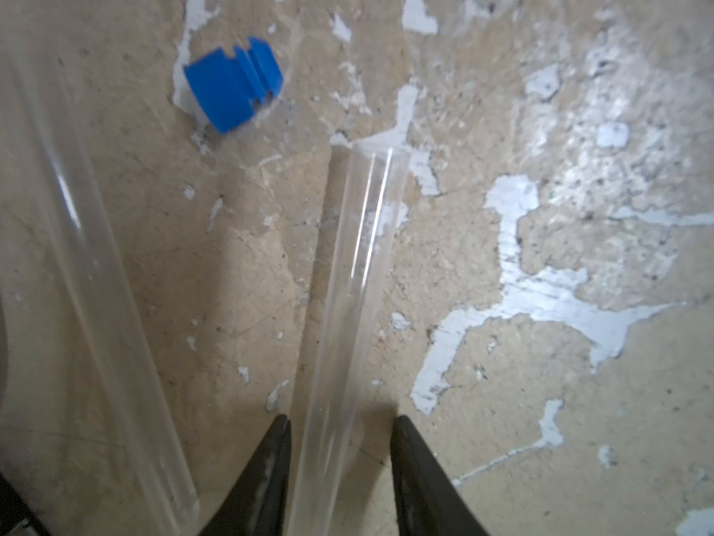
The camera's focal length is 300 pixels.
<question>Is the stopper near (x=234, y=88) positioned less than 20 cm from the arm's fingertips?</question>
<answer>yes</answer>
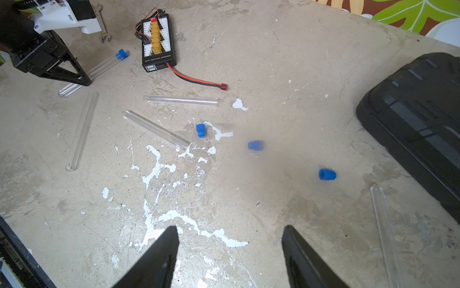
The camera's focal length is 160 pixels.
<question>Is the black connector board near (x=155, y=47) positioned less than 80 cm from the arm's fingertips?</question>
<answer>yes</answer>
